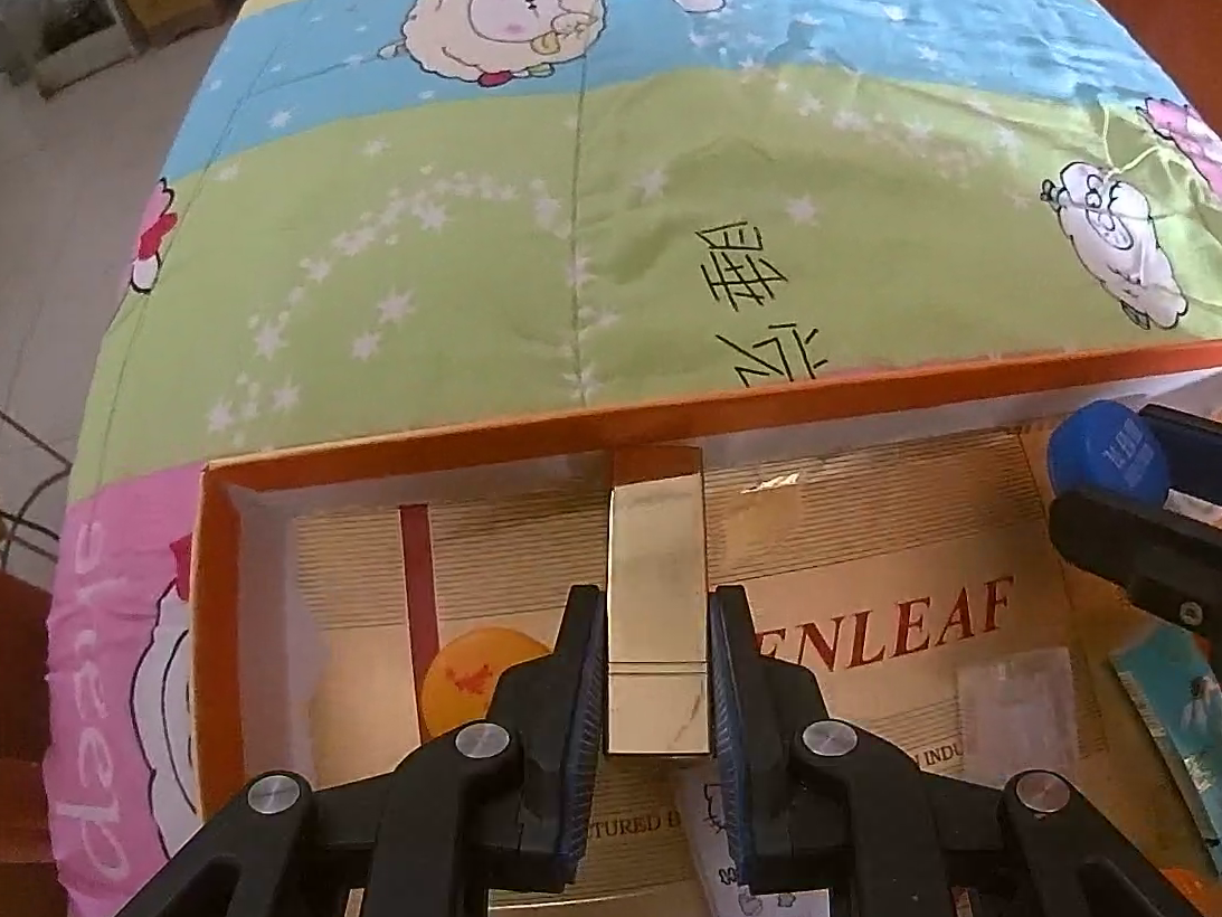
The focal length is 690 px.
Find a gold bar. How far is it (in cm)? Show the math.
Position in the image: (659, 695)
Edge pixels: (607, 601), (706, 601)
Apparent span = 706 - 607 = 99 px
Actual span ≈ 1.7 cm
Depth = focal length × actual span / apparent span = 690 × 1.7 / 99 = 11.8 cm
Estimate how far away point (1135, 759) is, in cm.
12.5
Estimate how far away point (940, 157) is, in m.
0.21
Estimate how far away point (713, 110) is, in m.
0.21
